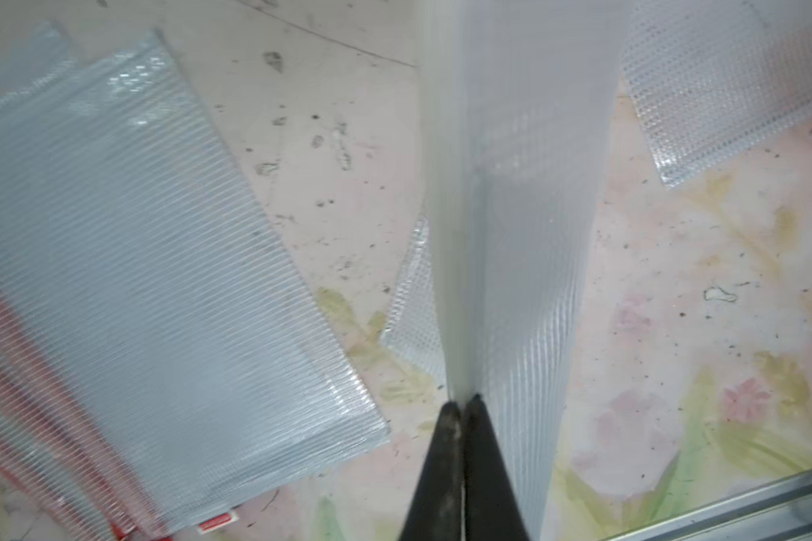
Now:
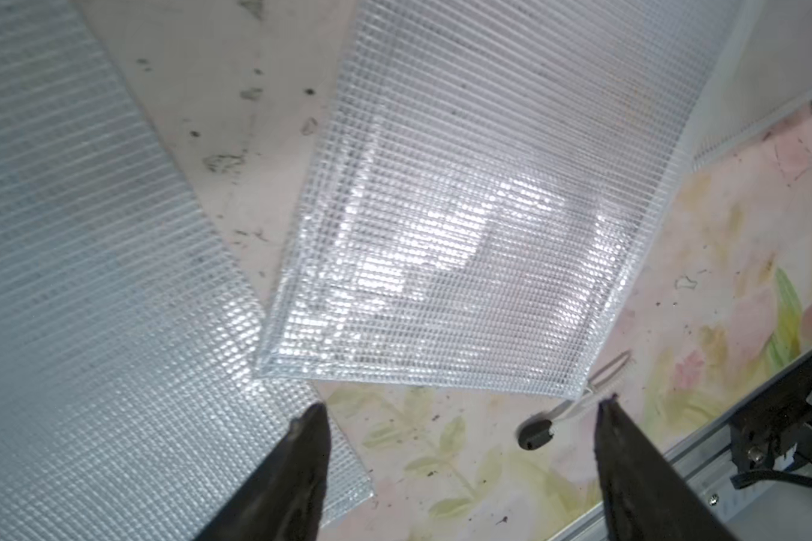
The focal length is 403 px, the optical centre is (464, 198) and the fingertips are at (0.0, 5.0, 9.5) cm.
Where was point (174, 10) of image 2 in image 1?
[233, 73]
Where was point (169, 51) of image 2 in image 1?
[232, 98]
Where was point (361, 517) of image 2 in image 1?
[384, 460]
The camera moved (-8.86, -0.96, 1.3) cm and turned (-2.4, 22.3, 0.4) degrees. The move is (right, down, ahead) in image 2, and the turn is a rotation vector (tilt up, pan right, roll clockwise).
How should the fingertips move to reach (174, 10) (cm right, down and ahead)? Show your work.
Match in image 1: (233, 73)
Lens distortion: small
Without the rotation = (233, 73) rotated by (2.4, -22.3, -0.4) degrees = (-64, 0)
Parallax in x = -64 - 174 = -238 px
Pixels from centre = -64 - 464 = -528 px
Depth = (focal length × move right - pixels from centre × move ahead) / parallax = (403 × (-8.86) - (-528) × 1.3) / (-238) = (-3570.58 - (-686.4)) / (-238) = -2884.18 / (-238) = 12.1 cm
Right of the camera ≈ -8.7 cm
Down from the camera ≈ -5.3 cm
Offset = (right, down, depth) - fingertips = (-8.7, -5.3, 12.1) - (0.0, 5.0, 9.5) = (-8.7, -10.3, 2.6) cm
Would closing now pinch that exact spot? no
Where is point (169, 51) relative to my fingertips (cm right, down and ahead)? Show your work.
Match in image 1: (232, 98)
Lens distortion: small
Without the rotation = (232, 98) rotated by (2.4, -22.3, -0.4) degrees = (-64, 36)
Parallax in x = -64 - 169 = -233 px
Pixels from centre = -64 - 464 = -528 px
Depth = (focal length × move right - pixels from centre × move ahead) / parallax = (403 × (-8.86) - (-528) × 1.3) / (-233) = (-3570.58 - (-686.4)) / (-233) = -2884.18 / (-233) = 12.4 cm
Right of the camera ≈ -9.1 cm
Down from the camera ≈ -4.2 cm
Offset = (right, down, depth) - fingertips = (-9.1, -4.2, 12.4) - (0.0, 5.0, 9.5) = (-9.1, -9.2, 2.9) cm
Would closing now pinch that exact spot? no
